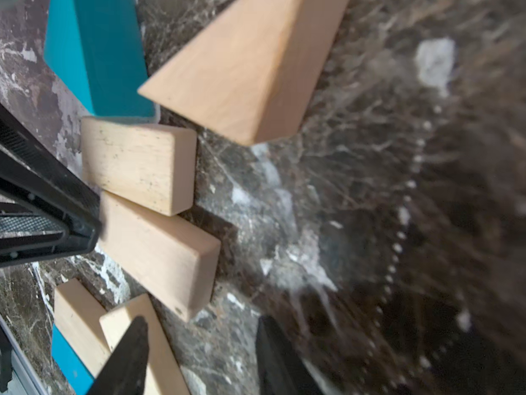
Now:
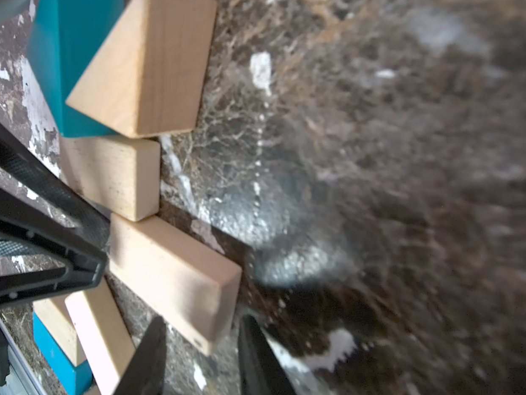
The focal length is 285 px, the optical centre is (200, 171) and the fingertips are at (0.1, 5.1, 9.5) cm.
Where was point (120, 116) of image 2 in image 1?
[232, 117]
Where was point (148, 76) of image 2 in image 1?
[283, 67]
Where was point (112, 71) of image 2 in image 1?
[227, 57]
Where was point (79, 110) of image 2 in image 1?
[158, 101]
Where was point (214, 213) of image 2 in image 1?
[327, 240]
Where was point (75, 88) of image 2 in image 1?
[156, 75]
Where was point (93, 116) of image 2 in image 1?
[180, 111]
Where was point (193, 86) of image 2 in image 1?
[310, 79]
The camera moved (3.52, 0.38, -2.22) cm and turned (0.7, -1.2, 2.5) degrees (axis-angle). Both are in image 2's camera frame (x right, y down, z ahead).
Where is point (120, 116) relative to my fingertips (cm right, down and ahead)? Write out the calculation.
Match in image 1: (232, 117)
Lens distortion: small
Without the rotation = (232, 117) rotated by (-0.7, 1.2, -2.5) degrees = (236, 119)
Shift in x = 236 - 120 = 116 px
Pixels from centre = 236 - 200 = 36 px
Depth = (focal length * move right - pixels from centre * move ahead) / shift = (285 * 3.52 - 36 * (-2.22)) / 116 = (1003.2 - (-79.92)) / 116 = 1083.12 / 116 = 9.3 cm
Right of the camera = (x - centre x) * depth / focal length = (120 - 200) * 9.3 / 285 = -2.6 cm
Down from the camera = (y - centre y) * depth / focal length = (116 - 171) * 9.3 / 285 = -1.8 cm
From the fingertips = (right, down, depth) - fingertips = (-2.6, -1.8, 9.3) - (0.1, 5.1, 9.5) = (-2.7, -6.9, -0.2) cm
Is that point where the fingertips would close? no
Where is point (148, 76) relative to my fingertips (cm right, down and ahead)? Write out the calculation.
Match in image 1: (283, 67)
Lens distortion: small
Without the rotation = (283, 67) rotated by (-0.7, 1.2, -2.5) degrees = (285, 67)
Shift in x = 285 - 148 = 137 px
Pixels from centre = 285 - 200 = 85 px
Depth = (focal length * move right - pixels from centre * move ahead) / shift = (285 * 3.52 - 85 * (-2.22)) / 137 = (1003.2 - (-188.7)) / 137 = 1191.9 / 137 = 8.7 cm
Right of the camera ≈ -1.6 cm
Down from the camera ≈ -2.7 cm
From the fingertips = (right, down, depth) - fingertips = (-1.6, -2.7, 8.7) - (0.1, 5.1, 9.5) = (-1.7, -7.8, -0.8) cm
Is that point where the fingertips would close? no
